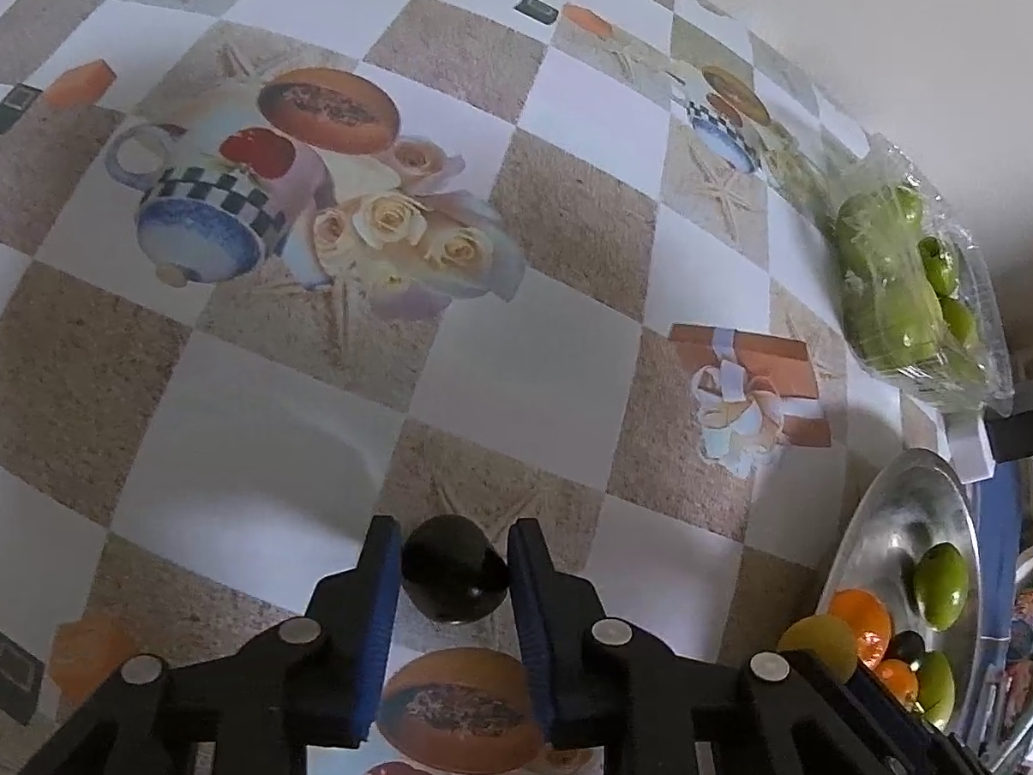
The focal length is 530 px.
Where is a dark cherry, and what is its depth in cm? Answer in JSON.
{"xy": [455, 576], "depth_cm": 11.9}
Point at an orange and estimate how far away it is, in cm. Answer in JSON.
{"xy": [855, 607], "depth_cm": 14.8}
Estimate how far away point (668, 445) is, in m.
0.170
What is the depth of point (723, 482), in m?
0.173
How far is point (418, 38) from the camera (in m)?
0.186
